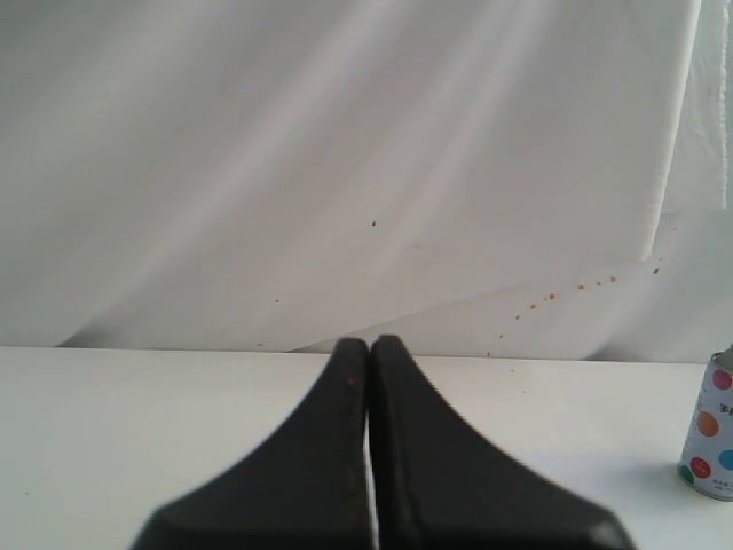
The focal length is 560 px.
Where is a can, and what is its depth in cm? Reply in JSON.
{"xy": [706, 463], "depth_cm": 55.1}
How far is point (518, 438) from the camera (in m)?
0.637
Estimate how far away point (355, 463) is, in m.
0.070
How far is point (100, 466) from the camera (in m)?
0.532
